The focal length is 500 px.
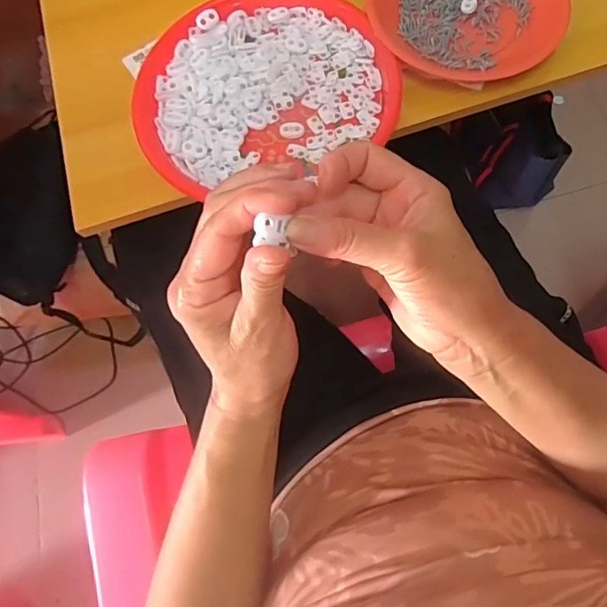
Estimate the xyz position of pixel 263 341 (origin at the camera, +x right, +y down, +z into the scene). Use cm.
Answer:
(-1.7, 1.8, 26.8)

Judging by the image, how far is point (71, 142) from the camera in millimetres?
511

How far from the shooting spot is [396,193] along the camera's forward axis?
262 millimetres

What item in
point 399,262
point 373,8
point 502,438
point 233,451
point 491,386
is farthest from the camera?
point 373,8

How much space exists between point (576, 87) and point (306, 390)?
2.668 ft

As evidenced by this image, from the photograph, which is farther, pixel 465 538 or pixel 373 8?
pixel 373 8

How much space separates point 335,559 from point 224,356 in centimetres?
14.8

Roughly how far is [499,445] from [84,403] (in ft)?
2.697

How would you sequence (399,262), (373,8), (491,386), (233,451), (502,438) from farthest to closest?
1. (373,8)
2. (502,438)
3. (233,451)
4. (491,386)
5. (399,262)

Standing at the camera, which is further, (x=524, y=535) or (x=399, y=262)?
(x=524, y=535)

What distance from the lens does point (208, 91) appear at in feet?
1.553

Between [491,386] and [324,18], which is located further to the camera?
[324,18]

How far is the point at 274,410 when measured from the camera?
31.4cm

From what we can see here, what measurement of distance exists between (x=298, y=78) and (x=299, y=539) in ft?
1.286

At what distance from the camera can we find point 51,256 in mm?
779

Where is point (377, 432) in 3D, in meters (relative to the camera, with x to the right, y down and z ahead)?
(0.061, 0.097, 0.394)

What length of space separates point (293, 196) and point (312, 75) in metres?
0.282

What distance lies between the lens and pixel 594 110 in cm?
88.7

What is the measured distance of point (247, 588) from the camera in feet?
1.130

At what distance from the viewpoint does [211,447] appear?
12.50 inches

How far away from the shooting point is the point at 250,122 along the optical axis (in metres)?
0.468

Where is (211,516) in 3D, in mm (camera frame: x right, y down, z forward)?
(-48, 123, 324)

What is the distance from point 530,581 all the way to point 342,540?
0.385 feet
